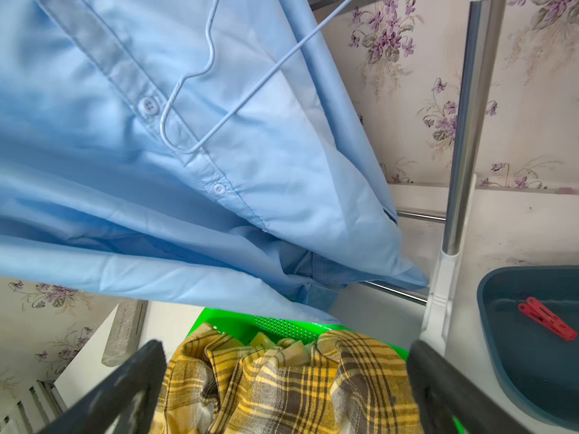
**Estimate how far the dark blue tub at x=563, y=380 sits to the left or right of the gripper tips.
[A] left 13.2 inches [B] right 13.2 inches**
B

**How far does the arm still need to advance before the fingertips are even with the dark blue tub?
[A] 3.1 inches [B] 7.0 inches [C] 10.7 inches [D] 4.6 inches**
D

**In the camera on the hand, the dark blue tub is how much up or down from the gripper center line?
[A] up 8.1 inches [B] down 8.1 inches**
B

